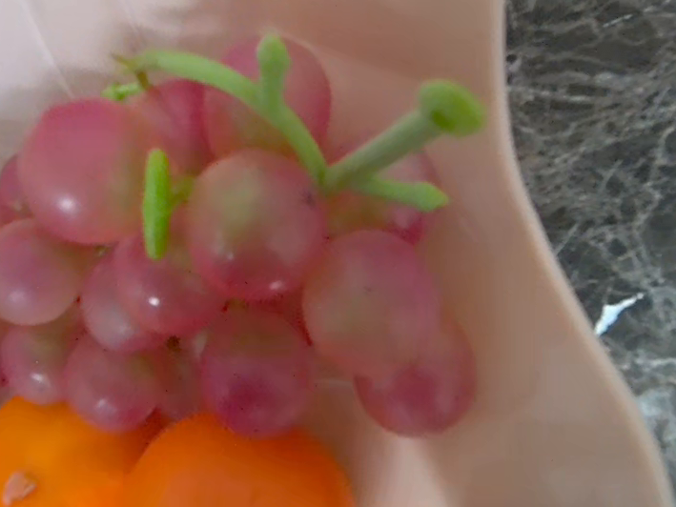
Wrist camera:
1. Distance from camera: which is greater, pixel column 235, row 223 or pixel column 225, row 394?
Pixel column 225, row 394
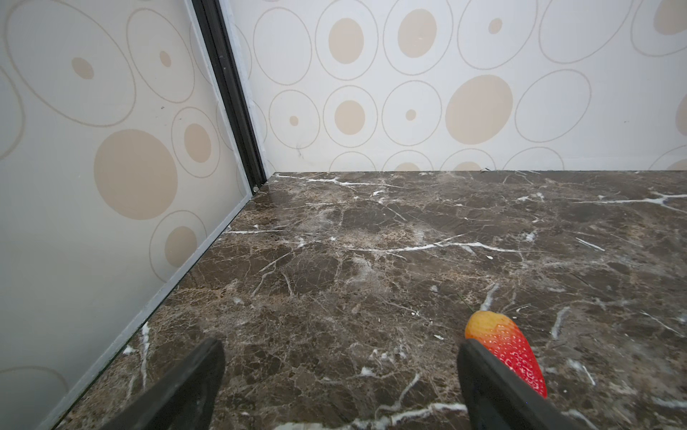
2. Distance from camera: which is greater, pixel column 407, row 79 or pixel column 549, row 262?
Pixel column 407, row 79
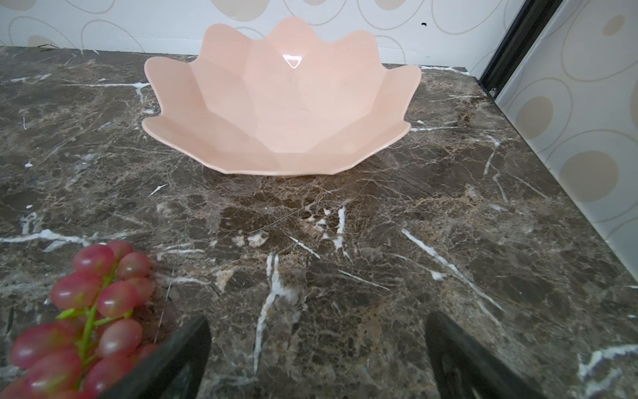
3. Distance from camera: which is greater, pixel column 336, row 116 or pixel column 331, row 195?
Pixel column 336, row 116
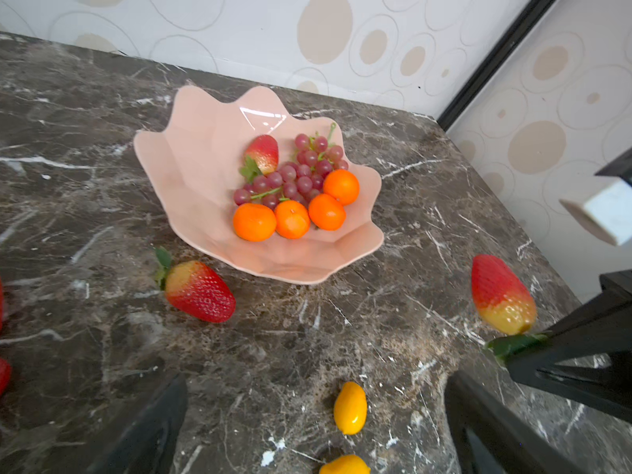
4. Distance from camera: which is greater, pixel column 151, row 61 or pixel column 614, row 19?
Pixel column 614, row 19
